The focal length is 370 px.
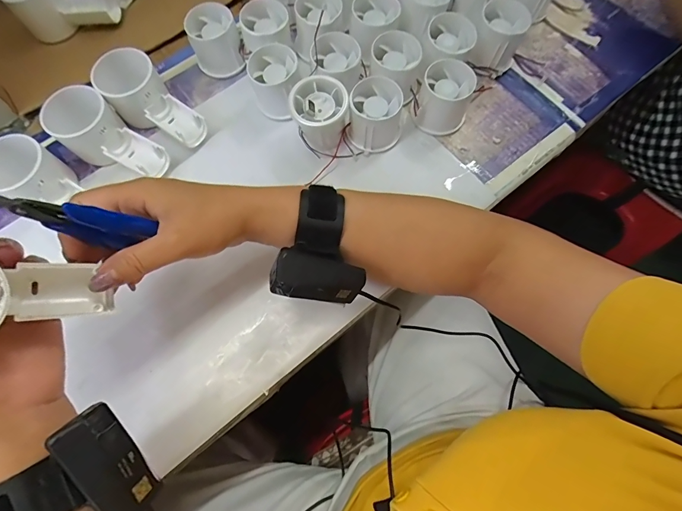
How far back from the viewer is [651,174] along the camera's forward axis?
617 millimetres

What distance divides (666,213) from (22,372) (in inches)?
37.19

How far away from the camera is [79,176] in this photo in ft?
1.264

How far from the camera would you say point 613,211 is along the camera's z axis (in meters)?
0.772

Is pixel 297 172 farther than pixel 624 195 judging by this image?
No

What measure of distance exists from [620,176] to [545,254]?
0.582 meters

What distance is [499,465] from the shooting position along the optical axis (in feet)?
0.735

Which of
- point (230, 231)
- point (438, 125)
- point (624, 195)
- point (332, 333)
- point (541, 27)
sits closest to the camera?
point (230, 231)

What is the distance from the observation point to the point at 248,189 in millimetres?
280

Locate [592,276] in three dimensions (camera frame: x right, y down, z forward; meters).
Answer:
(0.181, 0.015, 0.263)

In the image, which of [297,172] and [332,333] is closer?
[332,333]

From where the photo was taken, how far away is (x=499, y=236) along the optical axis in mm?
297

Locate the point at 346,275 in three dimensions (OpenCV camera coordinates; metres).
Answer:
(0.004, 0.015, 0.283)

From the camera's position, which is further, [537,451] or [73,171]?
[73,171]

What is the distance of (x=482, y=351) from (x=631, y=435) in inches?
9.33

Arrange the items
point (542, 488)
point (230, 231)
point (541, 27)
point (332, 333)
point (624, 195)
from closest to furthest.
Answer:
point (542, 488)
point (230, 231)
point (332, 333)
point (541, 27)
point (624, 195)

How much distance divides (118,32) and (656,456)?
625 millimetres

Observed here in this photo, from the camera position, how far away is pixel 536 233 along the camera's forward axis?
30.4cm

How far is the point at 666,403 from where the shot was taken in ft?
0.650

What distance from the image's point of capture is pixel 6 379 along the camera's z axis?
8.45 inches

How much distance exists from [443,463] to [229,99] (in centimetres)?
39.3

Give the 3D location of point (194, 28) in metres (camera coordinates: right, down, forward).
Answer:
(-0.159, -0.247, 0.397)

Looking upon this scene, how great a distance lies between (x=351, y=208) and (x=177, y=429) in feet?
0.774
